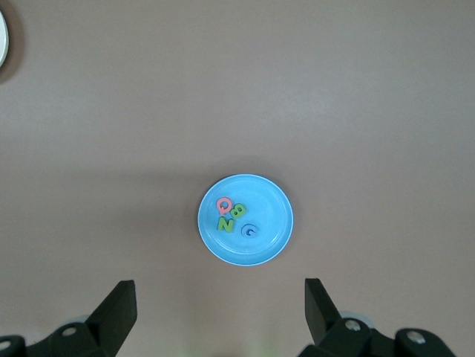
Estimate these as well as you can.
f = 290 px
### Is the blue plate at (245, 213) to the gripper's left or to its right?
That's right.

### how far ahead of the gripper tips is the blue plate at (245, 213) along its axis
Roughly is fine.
Approximately 44 centimeters.

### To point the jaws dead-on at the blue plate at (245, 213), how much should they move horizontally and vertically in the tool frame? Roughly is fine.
You'd move 3 centimeters right and 6 centimeters down.

